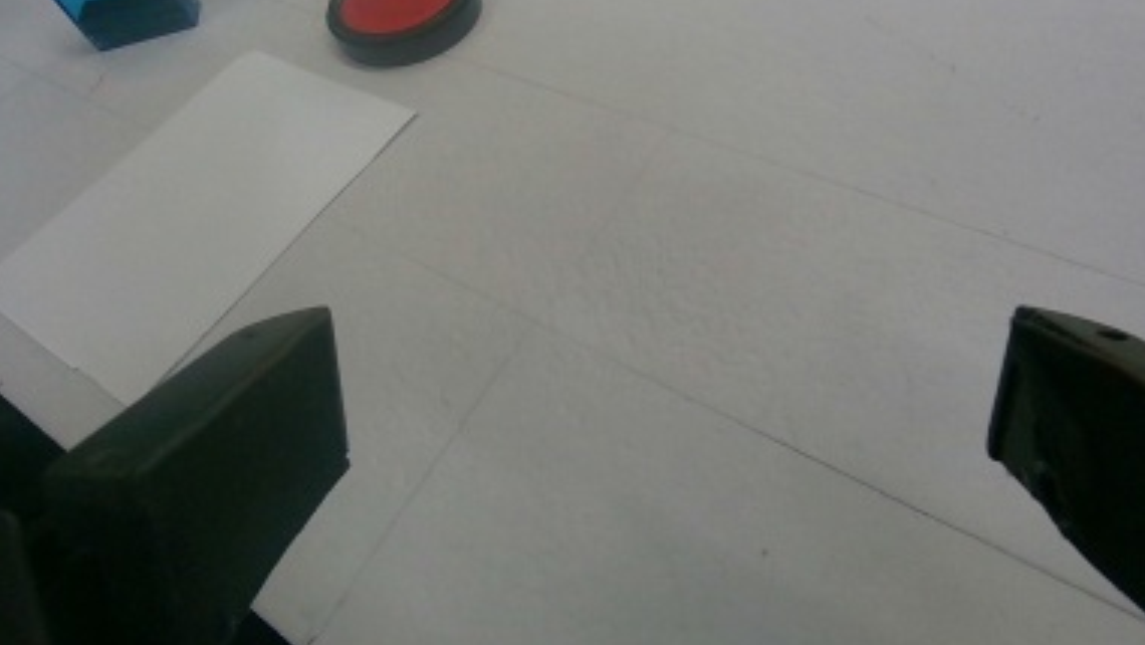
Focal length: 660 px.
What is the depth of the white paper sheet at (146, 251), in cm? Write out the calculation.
Real span ≈ 14.5 cm
Edges: (51, 350), (315, 77)
Apparent span = √((315 - 51)² + (350 - 77)²) = 380 px
Depth = focal length × real span / apparent span = 660 × 14.5 / 380 = 25.2 cm
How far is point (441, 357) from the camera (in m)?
0.207
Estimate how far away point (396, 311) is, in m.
0.218
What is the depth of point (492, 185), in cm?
24.2
